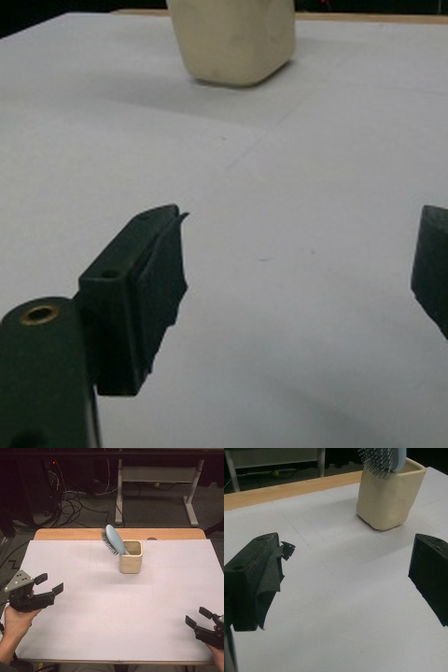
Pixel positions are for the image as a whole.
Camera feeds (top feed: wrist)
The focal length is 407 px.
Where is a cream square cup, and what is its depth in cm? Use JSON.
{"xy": [234, 38], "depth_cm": 29.4}
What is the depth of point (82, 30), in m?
0.536
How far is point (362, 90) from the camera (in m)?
0.295
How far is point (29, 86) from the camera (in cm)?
39.6
